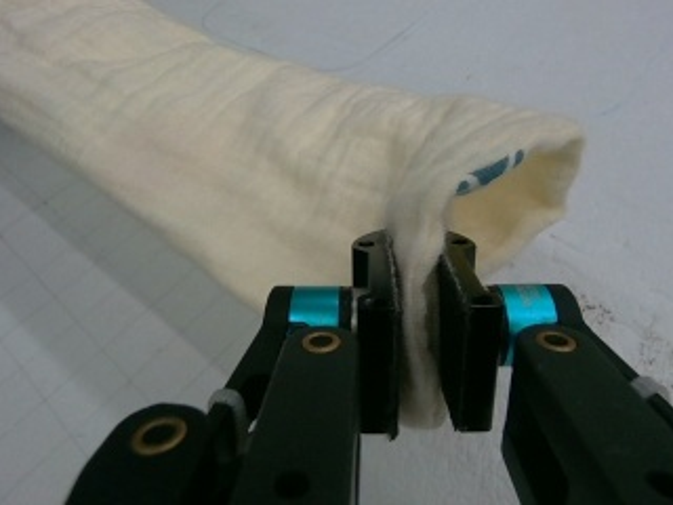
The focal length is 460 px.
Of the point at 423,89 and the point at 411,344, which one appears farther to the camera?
the point at 423,89

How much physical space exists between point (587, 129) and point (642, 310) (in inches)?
3.72

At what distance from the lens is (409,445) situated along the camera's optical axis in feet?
0.45

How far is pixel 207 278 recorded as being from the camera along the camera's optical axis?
7.36 inches

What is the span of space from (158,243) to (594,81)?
22.5 cm

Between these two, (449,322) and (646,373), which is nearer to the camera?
(449,322)

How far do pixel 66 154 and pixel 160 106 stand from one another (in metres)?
0.04

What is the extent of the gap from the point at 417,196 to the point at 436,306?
0.095 feet

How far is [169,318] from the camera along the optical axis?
17.9 centimetres

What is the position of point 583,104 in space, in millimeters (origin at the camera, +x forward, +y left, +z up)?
(214, -120, 72)

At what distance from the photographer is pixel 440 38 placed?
0.27 metres

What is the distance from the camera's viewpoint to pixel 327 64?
0.27 m

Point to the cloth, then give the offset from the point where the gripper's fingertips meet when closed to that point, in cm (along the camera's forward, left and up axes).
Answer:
(232, 148), offset (4.4, 5.0, 4.2)

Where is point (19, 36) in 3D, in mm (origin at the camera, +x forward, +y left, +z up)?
(200, 134, 92)

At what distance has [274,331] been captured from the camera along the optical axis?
79 mm

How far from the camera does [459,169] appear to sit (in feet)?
0.37

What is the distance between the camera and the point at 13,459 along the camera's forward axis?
0.15m
